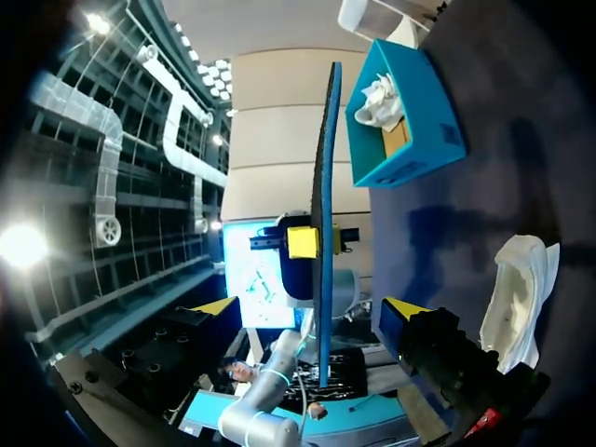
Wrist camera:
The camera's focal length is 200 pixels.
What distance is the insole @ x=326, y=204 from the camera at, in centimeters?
11
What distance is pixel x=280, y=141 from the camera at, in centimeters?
209
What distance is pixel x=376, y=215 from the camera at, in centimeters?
79
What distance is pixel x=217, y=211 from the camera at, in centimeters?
567
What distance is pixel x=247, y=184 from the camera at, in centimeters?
199
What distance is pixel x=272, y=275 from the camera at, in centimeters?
175
